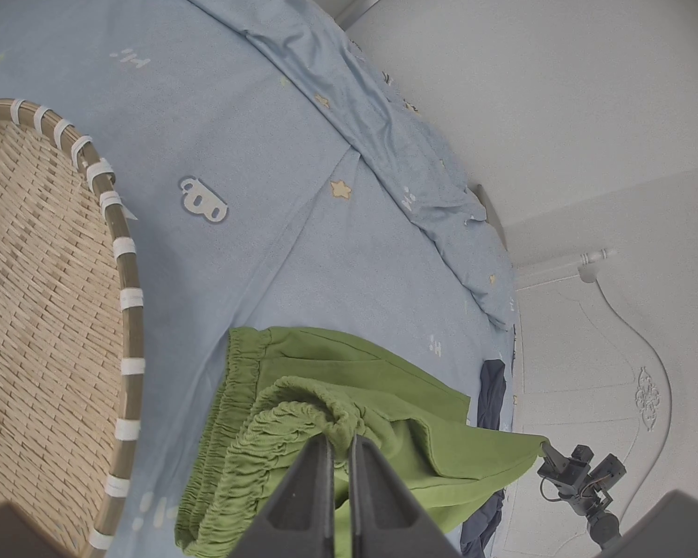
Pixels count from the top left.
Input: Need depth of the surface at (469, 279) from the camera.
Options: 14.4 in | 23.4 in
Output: 23.4 in
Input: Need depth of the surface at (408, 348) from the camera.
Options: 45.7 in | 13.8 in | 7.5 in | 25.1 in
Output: 13.8 in
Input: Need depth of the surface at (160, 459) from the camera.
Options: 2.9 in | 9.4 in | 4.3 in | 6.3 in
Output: 4.3 in
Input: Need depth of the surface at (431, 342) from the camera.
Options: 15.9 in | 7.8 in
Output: 15.9 in
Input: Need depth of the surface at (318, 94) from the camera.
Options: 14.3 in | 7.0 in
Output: 14.3 in
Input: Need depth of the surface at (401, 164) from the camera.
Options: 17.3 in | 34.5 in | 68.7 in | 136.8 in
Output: 17.3 in
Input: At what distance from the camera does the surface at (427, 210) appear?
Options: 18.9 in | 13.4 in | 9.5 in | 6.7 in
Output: 18.9 in
